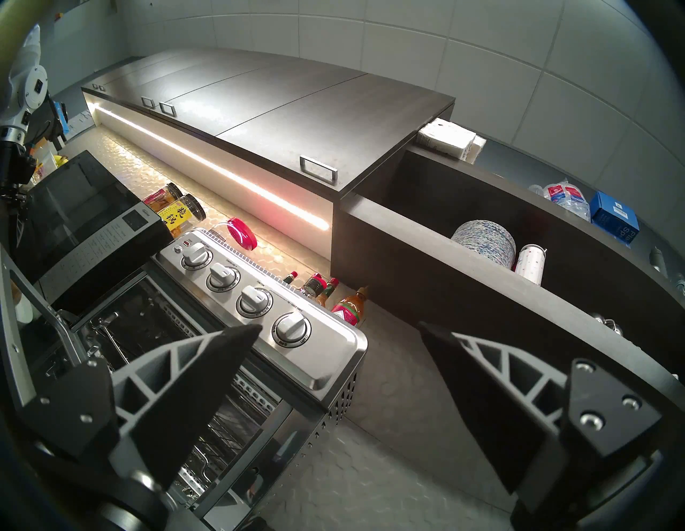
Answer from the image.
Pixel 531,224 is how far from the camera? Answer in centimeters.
72.4 centimeters
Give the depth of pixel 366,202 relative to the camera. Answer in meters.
0.646 meters
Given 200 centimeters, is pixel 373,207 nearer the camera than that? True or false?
True
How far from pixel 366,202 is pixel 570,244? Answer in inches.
24.6 inches
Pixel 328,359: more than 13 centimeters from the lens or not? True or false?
True
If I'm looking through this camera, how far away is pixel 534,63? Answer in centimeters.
116.9 centimeters
